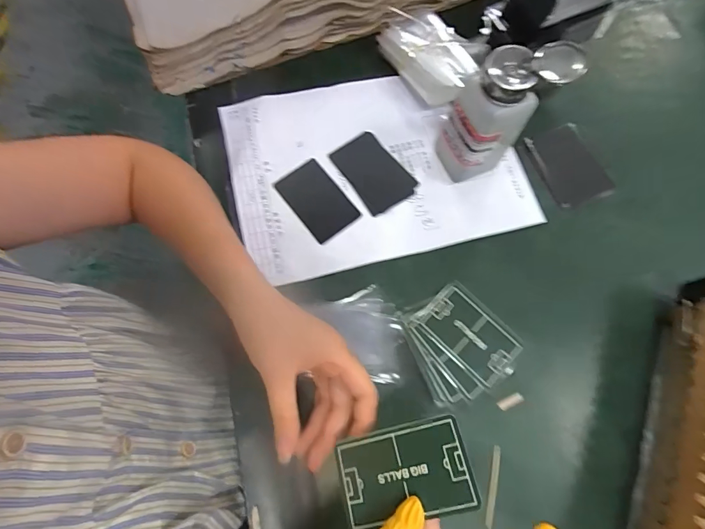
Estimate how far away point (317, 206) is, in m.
0.404
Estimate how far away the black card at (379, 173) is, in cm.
41.7
